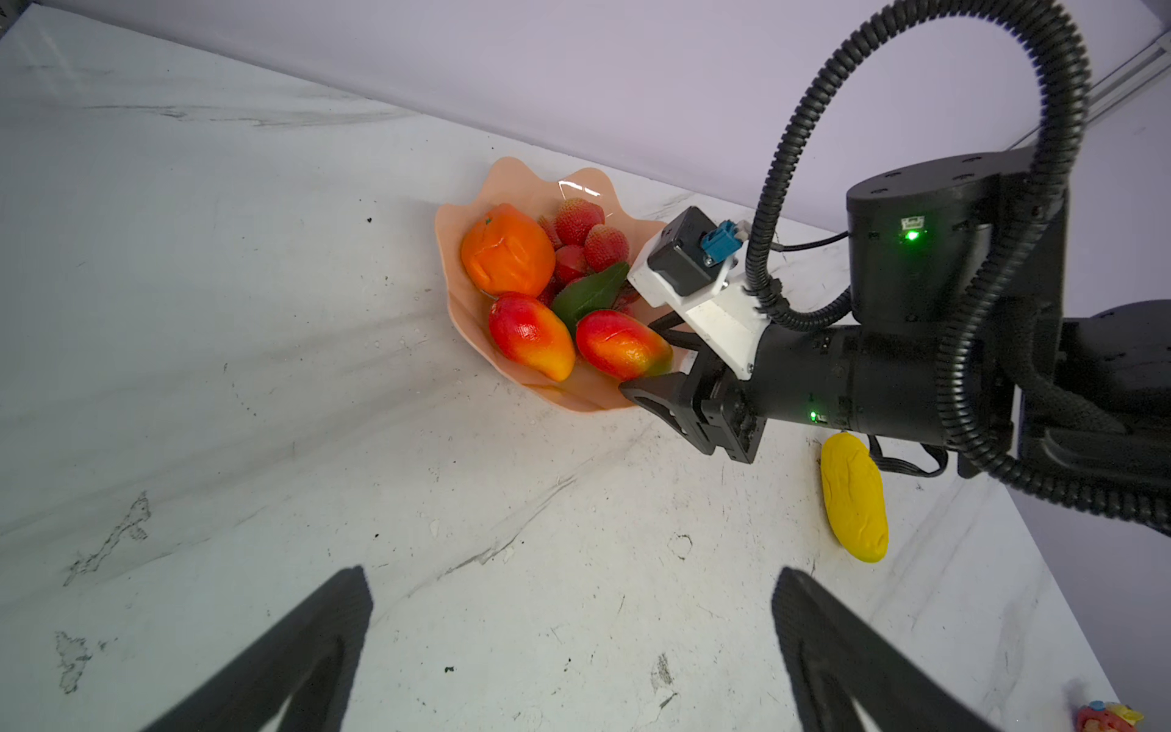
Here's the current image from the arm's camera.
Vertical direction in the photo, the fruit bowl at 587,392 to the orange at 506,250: up.
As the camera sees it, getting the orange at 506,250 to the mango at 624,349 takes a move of 89 millimetres right, 70 millimetres down and 6 millimetres back.
